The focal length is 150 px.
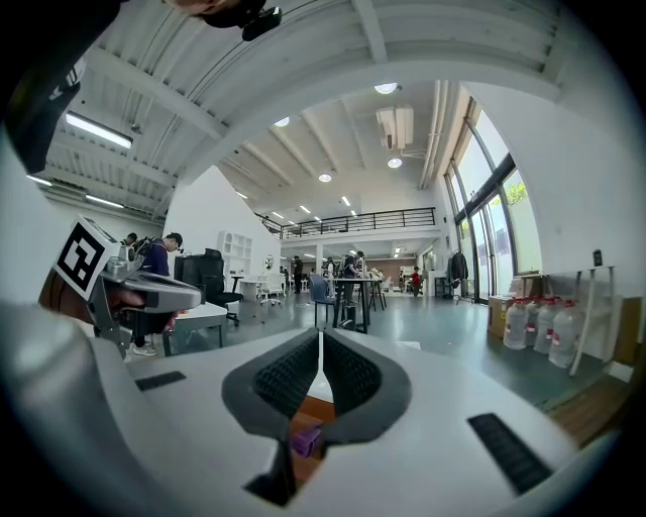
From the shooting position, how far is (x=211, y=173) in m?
3.13

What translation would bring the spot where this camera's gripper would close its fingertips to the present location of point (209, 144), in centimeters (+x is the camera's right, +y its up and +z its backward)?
(-155.2, 155.8, -138.9)

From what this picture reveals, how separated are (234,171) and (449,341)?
9.55 meters

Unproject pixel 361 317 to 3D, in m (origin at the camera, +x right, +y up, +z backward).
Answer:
(0.728, -1.200, -2.771)

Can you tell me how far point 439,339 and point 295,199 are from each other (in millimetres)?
8304

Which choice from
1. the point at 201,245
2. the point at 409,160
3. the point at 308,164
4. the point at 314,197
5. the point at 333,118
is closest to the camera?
the point at 201,245

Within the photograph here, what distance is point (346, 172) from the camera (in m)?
6.96

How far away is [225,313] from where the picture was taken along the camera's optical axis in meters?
1.04

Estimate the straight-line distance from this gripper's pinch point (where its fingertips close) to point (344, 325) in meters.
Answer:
0.53

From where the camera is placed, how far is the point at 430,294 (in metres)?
5.00

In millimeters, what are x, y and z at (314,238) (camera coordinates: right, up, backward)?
(-441, 759, -6845)

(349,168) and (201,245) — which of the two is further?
(349,168)

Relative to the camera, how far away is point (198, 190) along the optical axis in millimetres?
2723

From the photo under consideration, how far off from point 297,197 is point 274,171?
1844 mm

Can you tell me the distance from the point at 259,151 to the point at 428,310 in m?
8.37

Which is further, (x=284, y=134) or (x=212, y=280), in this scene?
(x=284, y=134)

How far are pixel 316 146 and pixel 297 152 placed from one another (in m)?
0.88

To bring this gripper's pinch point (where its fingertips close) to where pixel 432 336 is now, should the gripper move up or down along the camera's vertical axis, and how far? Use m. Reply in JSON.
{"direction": "down", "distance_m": 1.007}

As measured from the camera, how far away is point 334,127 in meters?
4.53

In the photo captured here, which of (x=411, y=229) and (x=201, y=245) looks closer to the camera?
(x=201, y=245)

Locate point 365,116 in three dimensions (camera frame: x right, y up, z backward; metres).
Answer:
(1.354, 4.511, -3.820)

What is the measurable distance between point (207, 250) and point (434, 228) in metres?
6.90

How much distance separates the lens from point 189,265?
202.9 cm

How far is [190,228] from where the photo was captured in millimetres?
2597

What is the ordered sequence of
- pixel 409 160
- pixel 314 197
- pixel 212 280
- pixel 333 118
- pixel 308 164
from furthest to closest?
1. pixel 314 197
2. pixel 308 164
3. pixel 409 160
4. pixel 333 118
5. pixel 212 280

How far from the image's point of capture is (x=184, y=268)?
2071 millimetres

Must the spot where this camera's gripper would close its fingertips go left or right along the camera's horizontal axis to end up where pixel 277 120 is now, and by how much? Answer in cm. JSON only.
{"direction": "left", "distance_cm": 47.1}
